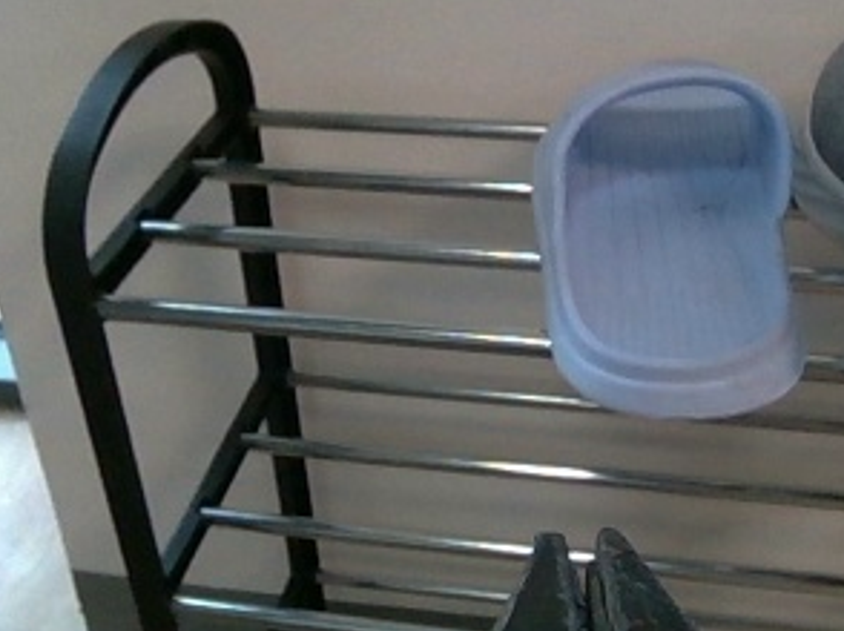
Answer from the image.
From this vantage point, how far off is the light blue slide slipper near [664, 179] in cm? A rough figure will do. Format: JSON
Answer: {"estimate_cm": 47}
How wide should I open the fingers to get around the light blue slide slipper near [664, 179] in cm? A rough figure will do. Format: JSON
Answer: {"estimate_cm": 9}
